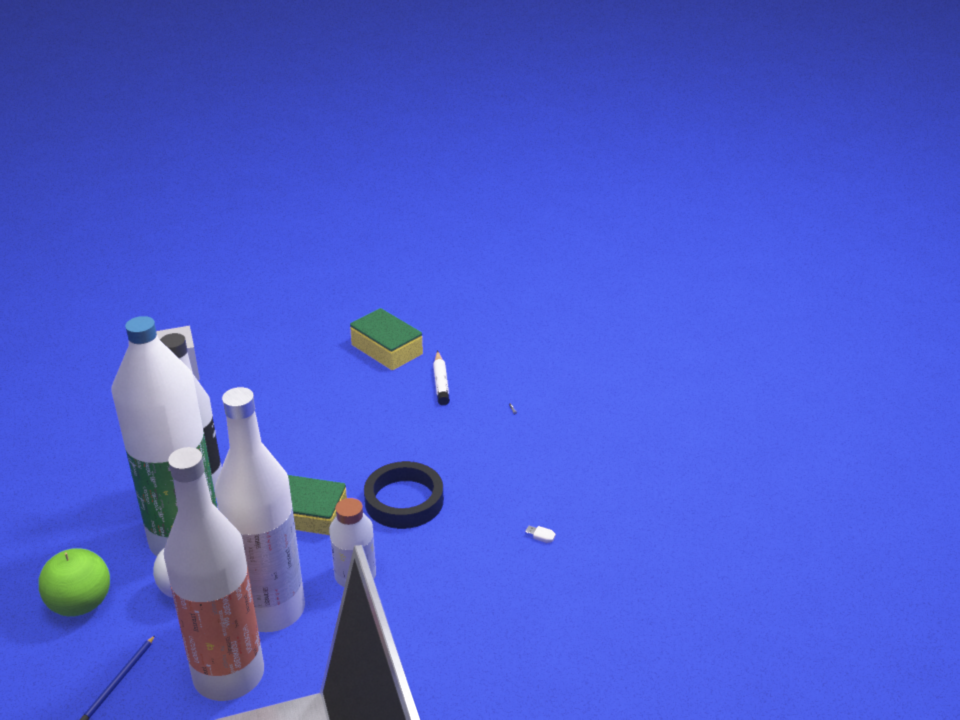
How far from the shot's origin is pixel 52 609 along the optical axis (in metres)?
1.247

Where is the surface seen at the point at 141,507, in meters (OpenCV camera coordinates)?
(-0.394, 0.172, 1.313)

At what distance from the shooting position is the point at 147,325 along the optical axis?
3.923 feet

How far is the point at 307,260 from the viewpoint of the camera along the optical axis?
1.917 m

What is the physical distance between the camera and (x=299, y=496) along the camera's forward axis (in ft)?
4.545

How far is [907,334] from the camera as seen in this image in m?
1.731

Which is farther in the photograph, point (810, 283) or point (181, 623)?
point (810, 283)

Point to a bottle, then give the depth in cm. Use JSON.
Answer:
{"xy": [349, 535], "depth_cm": 126.4}

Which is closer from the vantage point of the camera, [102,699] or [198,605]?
[198,605]

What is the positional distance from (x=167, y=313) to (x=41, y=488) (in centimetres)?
41.7

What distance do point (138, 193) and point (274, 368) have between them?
2.155ft

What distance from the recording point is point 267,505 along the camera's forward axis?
3.781 ft

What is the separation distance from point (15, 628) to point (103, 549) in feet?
0.456

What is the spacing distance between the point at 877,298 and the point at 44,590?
1.307m

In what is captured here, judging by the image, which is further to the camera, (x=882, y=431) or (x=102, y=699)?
(x=882, y=431)

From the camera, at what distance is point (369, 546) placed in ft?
4.212

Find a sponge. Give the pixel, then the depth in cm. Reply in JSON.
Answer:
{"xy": [386, 338], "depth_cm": 165.4}

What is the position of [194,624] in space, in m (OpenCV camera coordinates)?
(-0.282, 0.261, 1.114)

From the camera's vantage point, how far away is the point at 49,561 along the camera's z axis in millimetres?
1255
